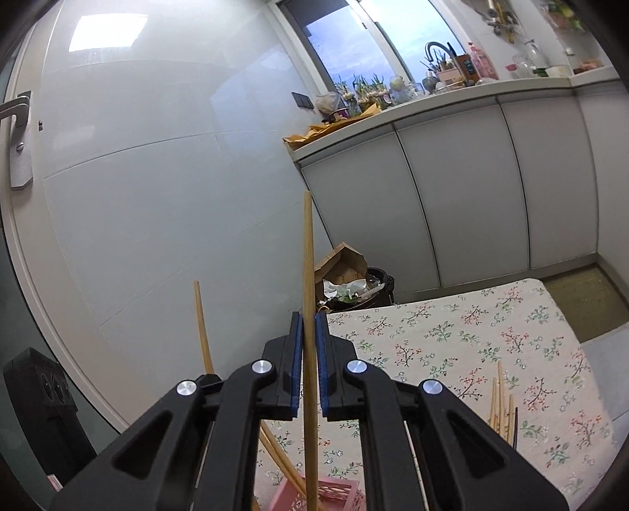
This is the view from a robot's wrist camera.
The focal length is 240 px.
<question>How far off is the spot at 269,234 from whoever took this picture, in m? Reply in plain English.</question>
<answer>I'd say 0.710 m.</answer>
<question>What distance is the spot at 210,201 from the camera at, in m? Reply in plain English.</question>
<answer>0.551 m or so.</answer>
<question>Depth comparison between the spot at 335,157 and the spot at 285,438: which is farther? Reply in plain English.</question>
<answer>The spot at 335,157 is further.</answer>
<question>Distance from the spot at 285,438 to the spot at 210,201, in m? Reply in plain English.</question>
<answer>0.536 m or so.</answer>
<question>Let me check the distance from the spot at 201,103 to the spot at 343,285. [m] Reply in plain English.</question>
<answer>It comes to 0.688 m.</answer>
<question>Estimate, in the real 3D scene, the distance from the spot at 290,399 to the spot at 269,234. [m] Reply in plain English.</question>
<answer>Close to 0.662 m.</answer>
